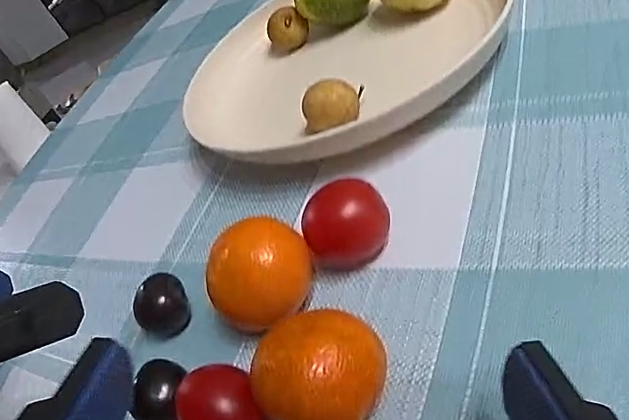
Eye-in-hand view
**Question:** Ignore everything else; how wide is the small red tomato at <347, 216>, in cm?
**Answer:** 3.1 cm

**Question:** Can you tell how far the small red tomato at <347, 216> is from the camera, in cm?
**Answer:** 18.9 cm

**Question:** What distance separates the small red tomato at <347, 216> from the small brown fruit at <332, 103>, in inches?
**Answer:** 3.0 in

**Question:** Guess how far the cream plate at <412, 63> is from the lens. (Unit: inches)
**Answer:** 10.8 in

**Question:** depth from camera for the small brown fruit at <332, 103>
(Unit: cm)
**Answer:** 24.6 cm

